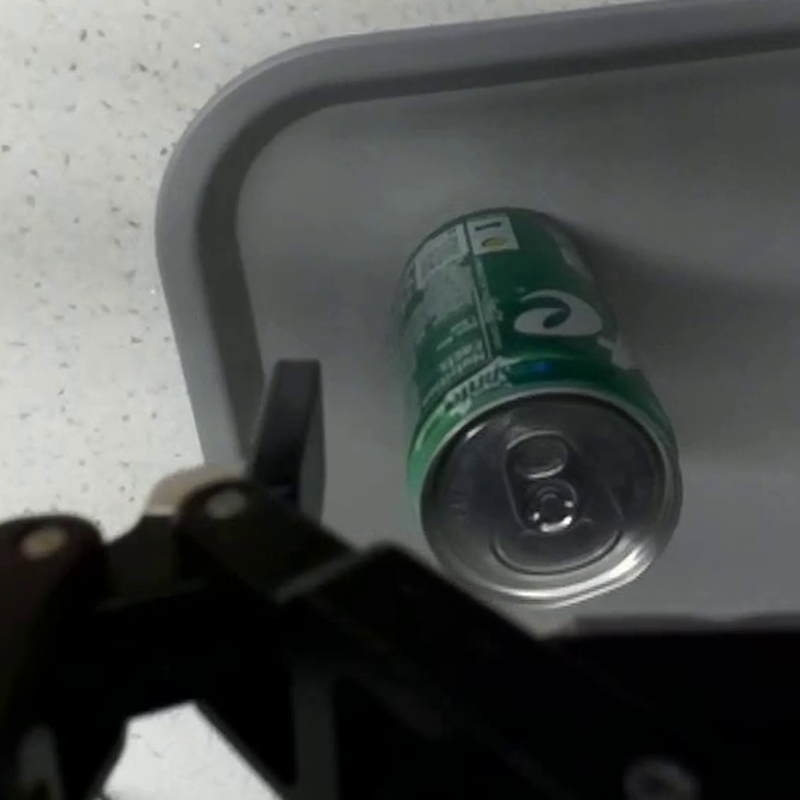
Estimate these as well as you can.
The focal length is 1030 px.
More than 0.022 m wide: is that true of the can near (543, 452)? True or false?
True.
